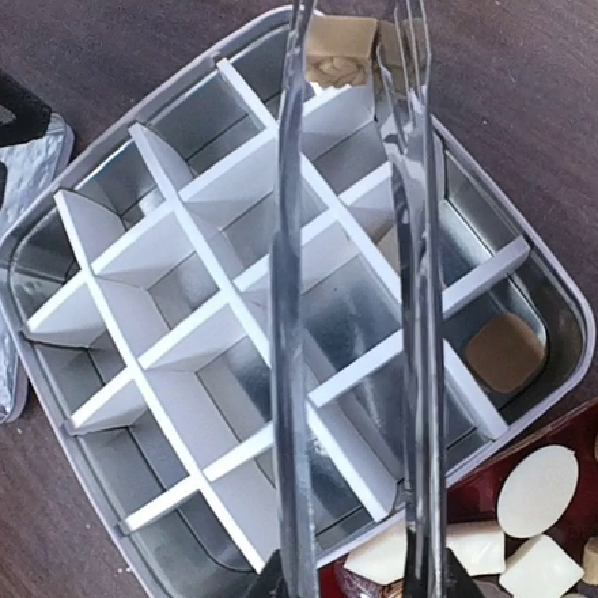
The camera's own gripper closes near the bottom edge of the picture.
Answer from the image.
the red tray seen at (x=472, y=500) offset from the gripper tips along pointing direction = 6.8 cm
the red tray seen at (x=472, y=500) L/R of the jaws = right
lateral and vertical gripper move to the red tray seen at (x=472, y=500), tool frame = 4.5 cm to the right, 4.9 cm down
